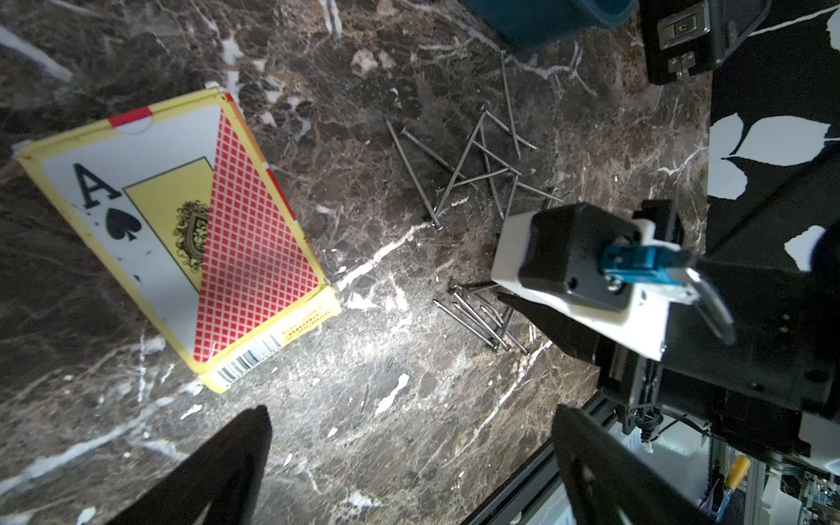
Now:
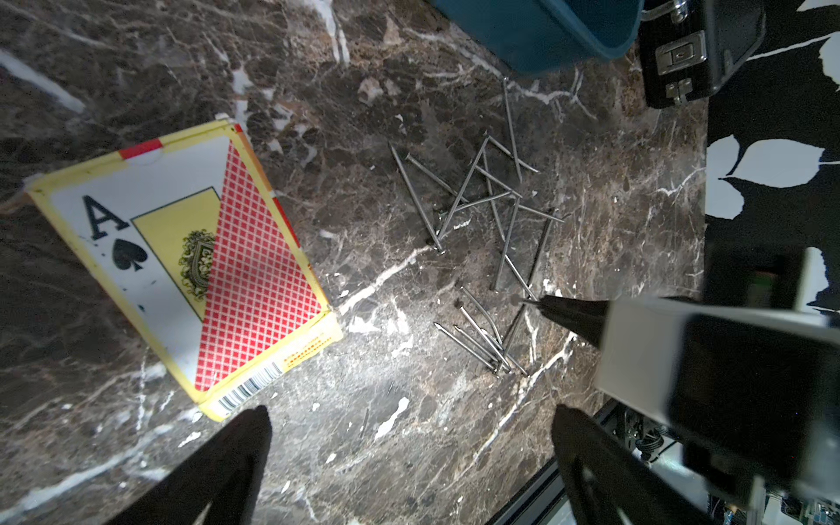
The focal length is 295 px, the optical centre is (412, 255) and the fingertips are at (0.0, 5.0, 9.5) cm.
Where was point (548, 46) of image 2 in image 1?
[545, 15]
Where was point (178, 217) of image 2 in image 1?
[171, 187]
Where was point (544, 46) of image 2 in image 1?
[541, 14]
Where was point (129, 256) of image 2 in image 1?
[122, 226]
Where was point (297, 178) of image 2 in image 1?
[291, 152]
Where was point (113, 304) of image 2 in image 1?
[109, 276]
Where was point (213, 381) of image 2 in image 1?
[212, 352]
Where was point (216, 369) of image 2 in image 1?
[215, 340]
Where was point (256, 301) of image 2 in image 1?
[252, 273]
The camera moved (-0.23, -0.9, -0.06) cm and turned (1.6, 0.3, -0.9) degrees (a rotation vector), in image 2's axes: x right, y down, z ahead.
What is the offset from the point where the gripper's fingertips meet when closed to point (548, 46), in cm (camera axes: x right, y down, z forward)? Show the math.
Same point in image 1: (545, 15)
Lens distortion: small
Without the rotation = (545, 15) rotated by (-1.6, -0.3, 0.9) degrees = (544, 31)
Parallax in y = 31 - 46 = -15 px
Pixels from centre = 31 - 255 = -224 px
Depth = (focal length × move down - pixels from centre × move ahead) / parallax = (295 × (-0.9) - (-224) × (-0.06)) / (-15) = (-265.5 - 13.44) / (-15) = -278.94 / (-15) = 18.6 cm
Right of the camera ≈ 8.6 cm
Down from the camera ≈ -12.3 cm
From the fingertips = (right, down, depth) - fingertips = (8.6, -12.3, 18.6) - (0.0, 5.0, 9.5) = (8.6, -17.3, 9.1) cm
Between the fingers? no
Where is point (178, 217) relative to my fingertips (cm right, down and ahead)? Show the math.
Same point in image 1: (171, 187)
Lens distortion: small
Without the rotation = (171, 187) rotated by (-1.6, -0.3, 0.9) degrees = (171, 192)
Parallax in y = 192 - 217 = -25 px
Pixels from centre = 192 - 255 = -63 px
Depth = (focal length × move down - pixels from centre × move ahead) / parallax = (295 × (-0.9) - (-63) × (-0.06)) / (-25) = (-265.5 - 3.78) / (-25) = -269.28 / (-25) = 10.8 cm
Right of the camera = (x - centre x) × depth / focal length = (178 - 412) × 10.8 / 295 = -8.6 cm
Down from the camera = (y - centre y) × depth / focal length = (217 - 255) × 10.8 / 295 = -1.4 cm
From the fingertips = (right, down, depth) - fingertips = (-8.6, -1.4, 10.8) - (0.0, 5.0, 9.5) = (-8.6, -6.4, 1.3) cm
Between the fingers? no
